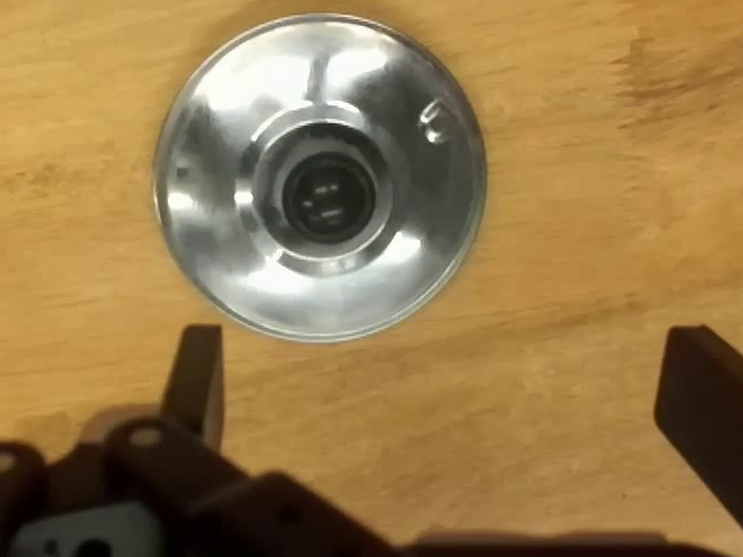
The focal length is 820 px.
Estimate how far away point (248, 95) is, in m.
0.222
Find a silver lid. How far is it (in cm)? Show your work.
Position in the image: (320, 163)
Edge pixels: (204, 293), (436, 61)
Apparent size = √((436 − 204)² + (293 − 61)²) = 328 px
True size ≈ 9.2 cm
Depth = focal length × true size ÷ apparent size = 820 × 9.2 ÷ 328 = 23.0 cm
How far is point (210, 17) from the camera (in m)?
0.225
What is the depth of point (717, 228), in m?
0.246
